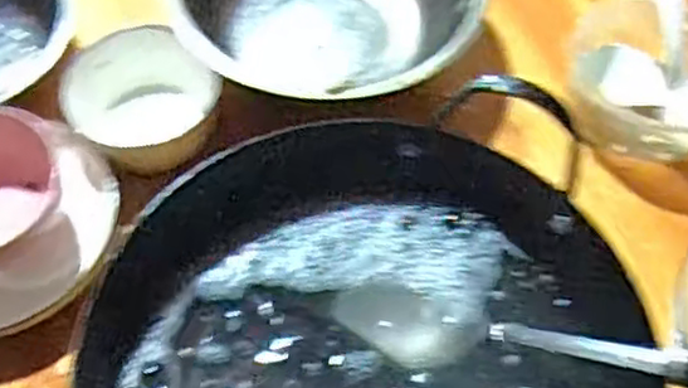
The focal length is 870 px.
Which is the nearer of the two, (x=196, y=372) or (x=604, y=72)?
(x=196, y=372)

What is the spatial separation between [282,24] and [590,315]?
0.362m

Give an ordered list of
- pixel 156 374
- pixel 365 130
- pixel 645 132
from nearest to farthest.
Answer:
pixel 156 374
pixel 365 130
pixel 645 132

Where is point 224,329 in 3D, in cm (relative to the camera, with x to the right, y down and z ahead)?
(-7.8, 8.9, 57.0)

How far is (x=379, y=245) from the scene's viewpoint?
604mm

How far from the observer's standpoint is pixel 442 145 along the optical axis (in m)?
0.620

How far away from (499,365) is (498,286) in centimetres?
5.5

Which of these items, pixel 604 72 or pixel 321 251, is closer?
pixel 321 251

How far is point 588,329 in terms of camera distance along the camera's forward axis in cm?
56.4

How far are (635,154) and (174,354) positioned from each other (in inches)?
14.98

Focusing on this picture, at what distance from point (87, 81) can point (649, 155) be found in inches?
17.24

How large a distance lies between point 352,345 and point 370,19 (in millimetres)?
318

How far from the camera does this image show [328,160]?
61.3 cm

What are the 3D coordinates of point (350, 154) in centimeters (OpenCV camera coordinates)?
(0.4, -2.8, 61.6)

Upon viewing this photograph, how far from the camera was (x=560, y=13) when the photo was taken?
80.5cm

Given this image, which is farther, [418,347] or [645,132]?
[645,132]

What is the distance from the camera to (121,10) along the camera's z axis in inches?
30.53

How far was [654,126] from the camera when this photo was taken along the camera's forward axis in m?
0.678

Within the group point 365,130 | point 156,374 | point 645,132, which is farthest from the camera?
point 645,132

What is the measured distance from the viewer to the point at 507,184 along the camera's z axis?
61.4 centimetres

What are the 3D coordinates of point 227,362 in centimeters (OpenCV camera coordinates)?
(-7.5, 10.8, 55.9)

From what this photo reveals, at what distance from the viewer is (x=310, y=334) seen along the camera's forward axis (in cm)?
57.2

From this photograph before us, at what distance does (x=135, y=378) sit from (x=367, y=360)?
0.147 metres
